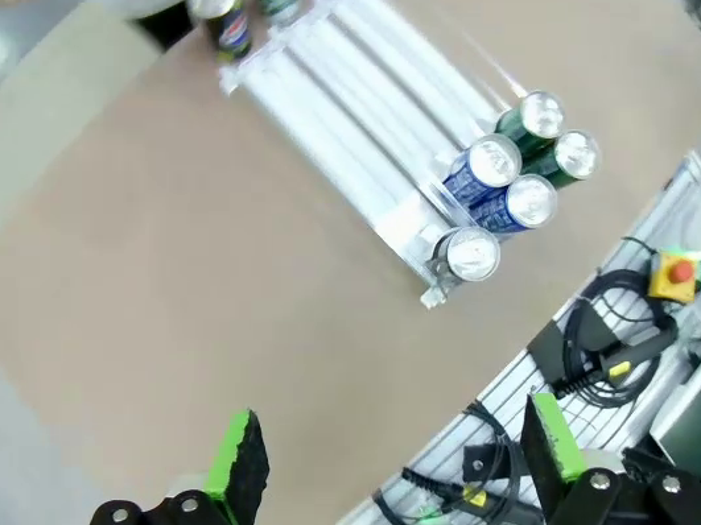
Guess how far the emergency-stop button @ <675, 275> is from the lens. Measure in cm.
64.8 centimetres
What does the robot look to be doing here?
It looks to be handling drink cans at a slotted rack, maybe picking or stocking them.
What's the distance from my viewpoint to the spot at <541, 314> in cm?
57.5 centimetres
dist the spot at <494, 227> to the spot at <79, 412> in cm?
56.1 centimetres
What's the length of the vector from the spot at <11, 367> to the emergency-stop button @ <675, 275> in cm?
100.8 centimetres
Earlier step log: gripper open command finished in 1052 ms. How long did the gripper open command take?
1052 ms
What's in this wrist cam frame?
A gripper with green-and-black fingers is over a tan surface with a clear slotted rack of drink cans, next to a metal grid holding coiled black cables and a yellow box with a red button.
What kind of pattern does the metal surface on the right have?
A grid of dark lines
